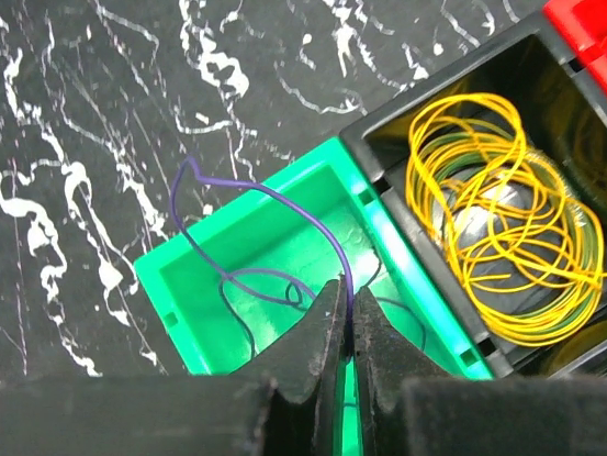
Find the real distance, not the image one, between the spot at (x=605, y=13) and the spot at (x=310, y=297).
23.2 cm
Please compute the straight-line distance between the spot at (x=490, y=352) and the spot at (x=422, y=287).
4.2 cm
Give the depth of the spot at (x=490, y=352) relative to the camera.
20.4 cm
